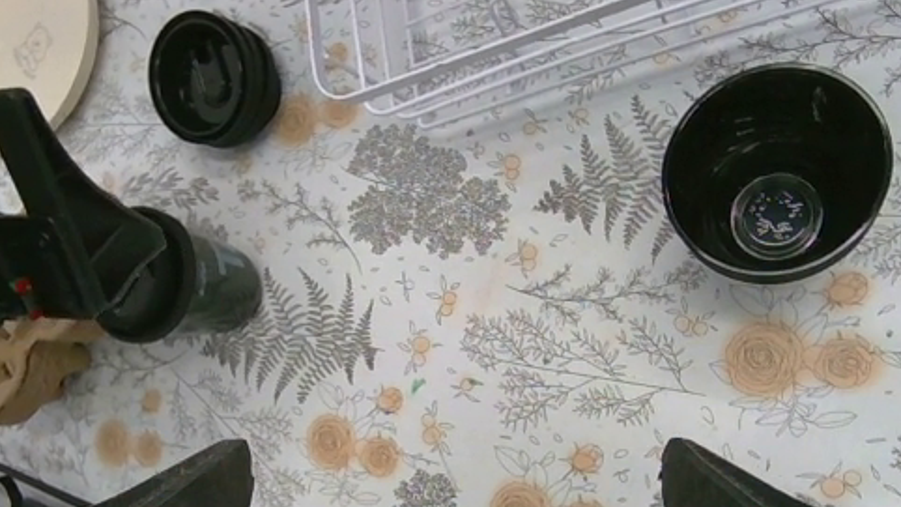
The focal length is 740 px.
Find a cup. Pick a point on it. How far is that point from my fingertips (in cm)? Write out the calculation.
Where the fingertips would meet: pixel (453, 458), depth ≈ 14.9 cm
Cup: pixel (778, 159), depth ≈ 35.7 cm
Ahead = object depth − fingertip depth = 35.7 − 14.9 = 20.8 cm
Right of the fingertips ≈ 15.7 cm
Down from the fingertips ≈ -11.9 cm
Distance = √(ahead² + right² + down²) = √(20.8² + 15.7² + (-11.9)²) = 28.6 cm
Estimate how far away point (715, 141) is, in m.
0.333
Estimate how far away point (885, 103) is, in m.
0.388
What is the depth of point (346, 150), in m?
0.524
